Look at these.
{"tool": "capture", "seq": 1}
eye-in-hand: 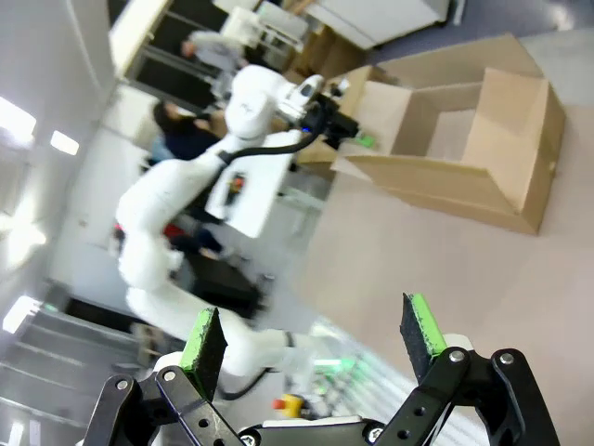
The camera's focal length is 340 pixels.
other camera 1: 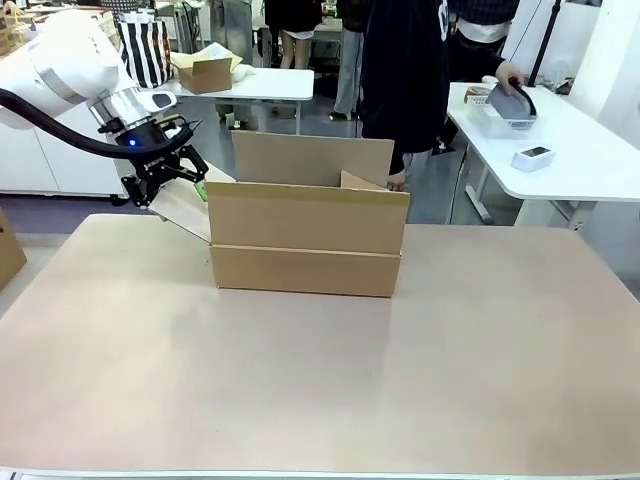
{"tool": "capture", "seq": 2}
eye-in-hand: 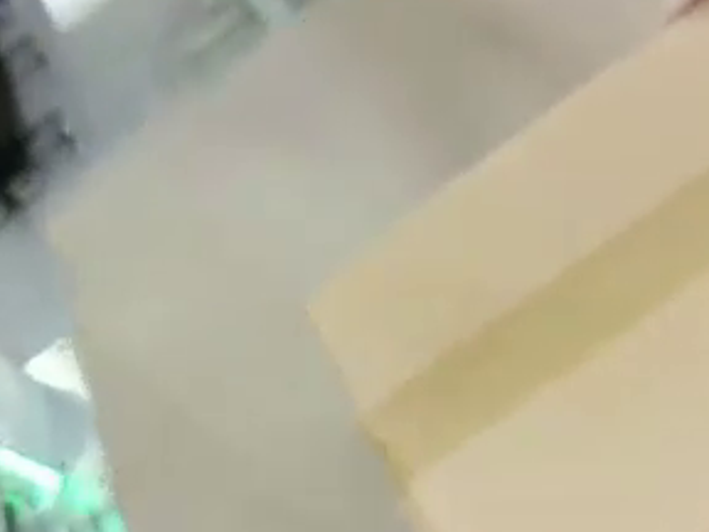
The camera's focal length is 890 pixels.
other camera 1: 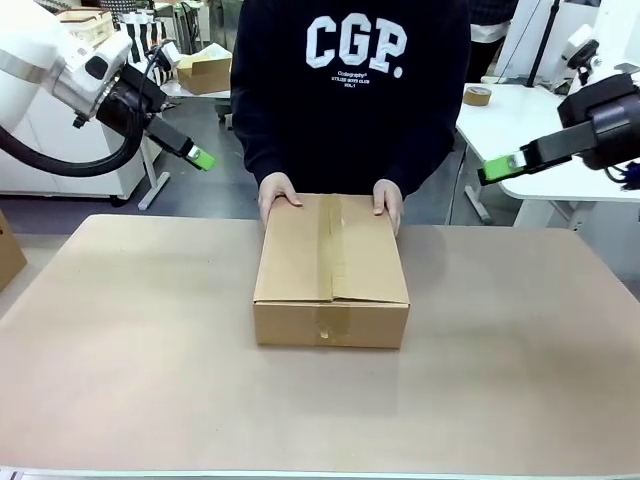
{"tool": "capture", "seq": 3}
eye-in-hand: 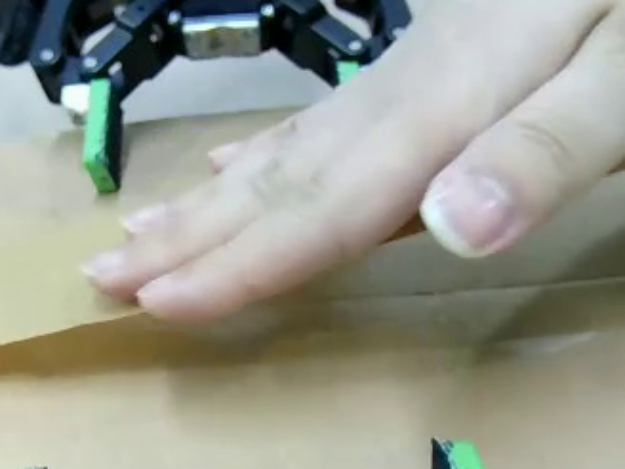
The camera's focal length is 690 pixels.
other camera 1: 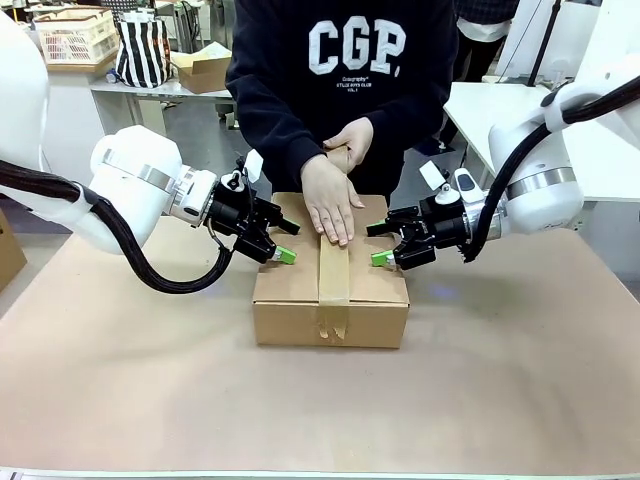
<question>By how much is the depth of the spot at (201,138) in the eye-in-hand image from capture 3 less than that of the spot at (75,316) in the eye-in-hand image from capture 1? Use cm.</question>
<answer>407 centimetres.</answer>
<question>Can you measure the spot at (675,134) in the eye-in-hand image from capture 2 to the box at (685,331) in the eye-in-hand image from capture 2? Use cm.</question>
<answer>Approx. 12 centimetres.</answer>
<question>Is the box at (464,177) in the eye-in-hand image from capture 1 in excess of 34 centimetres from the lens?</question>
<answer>Yes.</answer>
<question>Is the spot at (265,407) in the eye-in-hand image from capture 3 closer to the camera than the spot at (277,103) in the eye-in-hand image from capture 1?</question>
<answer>Yes.</answer>
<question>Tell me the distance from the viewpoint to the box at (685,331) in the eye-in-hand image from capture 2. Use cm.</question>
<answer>Approx. 37 centimetres.</answer>
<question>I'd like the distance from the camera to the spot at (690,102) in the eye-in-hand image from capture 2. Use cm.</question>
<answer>Approx. 45 centimetres.</answer>
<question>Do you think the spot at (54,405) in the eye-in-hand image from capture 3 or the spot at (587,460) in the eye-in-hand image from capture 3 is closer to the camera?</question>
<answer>The spot at (587,460) in the eye-in-hand image from capture 3.</answer>
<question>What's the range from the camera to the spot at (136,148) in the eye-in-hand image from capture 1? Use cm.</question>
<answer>Approx. 528 centimetres.</answer>
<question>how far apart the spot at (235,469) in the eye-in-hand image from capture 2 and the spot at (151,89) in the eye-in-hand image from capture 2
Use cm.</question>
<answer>Approx. 222 centimetres.</answer>
